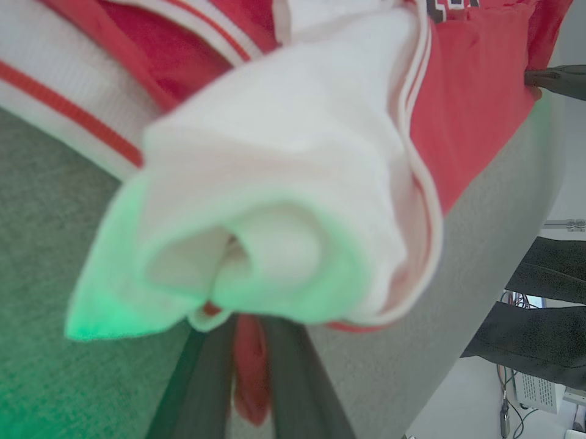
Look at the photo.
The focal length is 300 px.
The range offset of the spot at pixel x=385, y=390 beyond the spot at pixel x=10, y=207 is 0.110 m.
Looking through the camera, the spot at pixel x=13, y=219 is about 0.056 m away.
The spot at pixel x=397, y=385 appears at a camera distance of 0.174 m.
